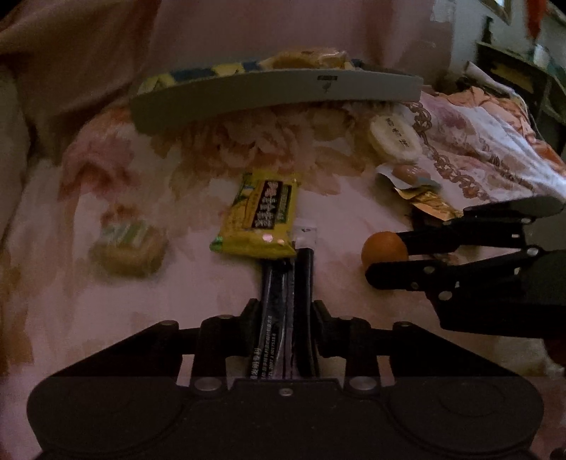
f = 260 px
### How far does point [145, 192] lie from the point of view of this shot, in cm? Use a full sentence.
Point [145, 192] appears at a camera distance of 22.9 centimeters.

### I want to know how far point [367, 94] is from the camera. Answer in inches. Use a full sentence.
From the lens, point [367, 94] is about 10.0 inches away.

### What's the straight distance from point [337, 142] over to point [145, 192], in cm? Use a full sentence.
In the real scene, point [337, 142] and point [145, 192] are separated by 21.9 centimeters, point to point.

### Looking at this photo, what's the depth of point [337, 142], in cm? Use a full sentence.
The camera is separated from point [337, 142] by 29.6 centimeters.

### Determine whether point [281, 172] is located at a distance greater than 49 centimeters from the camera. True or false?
false

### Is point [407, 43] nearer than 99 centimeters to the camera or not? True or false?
true

